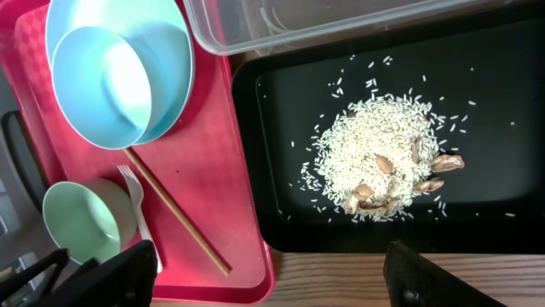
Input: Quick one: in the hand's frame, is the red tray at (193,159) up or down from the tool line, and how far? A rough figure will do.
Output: Down by 7 centimeters.
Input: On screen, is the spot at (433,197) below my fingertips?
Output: No.
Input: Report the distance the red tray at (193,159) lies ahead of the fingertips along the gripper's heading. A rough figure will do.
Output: 21 centimeters.
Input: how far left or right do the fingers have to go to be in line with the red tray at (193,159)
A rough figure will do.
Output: Left by 9 centimeters.
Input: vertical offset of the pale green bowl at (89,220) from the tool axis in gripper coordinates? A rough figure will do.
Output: Down by 18 centimeters.
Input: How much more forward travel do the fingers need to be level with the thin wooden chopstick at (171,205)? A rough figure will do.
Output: 21 centimeters.
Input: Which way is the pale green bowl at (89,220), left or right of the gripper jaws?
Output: Left.
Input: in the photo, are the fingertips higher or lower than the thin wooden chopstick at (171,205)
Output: Lower.
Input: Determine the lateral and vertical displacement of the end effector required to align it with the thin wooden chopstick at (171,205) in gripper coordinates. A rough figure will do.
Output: Left by 12 centimeters, down by 13 centimeters.
